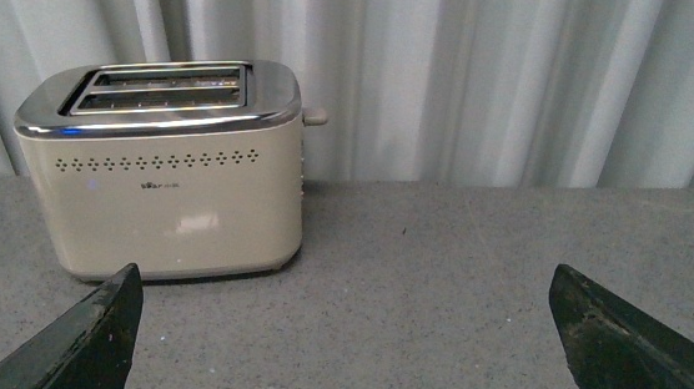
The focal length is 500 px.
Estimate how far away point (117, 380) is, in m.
0.09
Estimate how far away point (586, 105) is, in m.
0.62
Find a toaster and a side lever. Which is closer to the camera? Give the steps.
Toaster: pixel (164, 172), depth ≈ 42.6 cm
Side lever: pixel (315, 115), depth ≈ 52.1 cm
Depths: 42.6 < 52.1
Answer: toaster
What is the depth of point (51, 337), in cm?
7.6
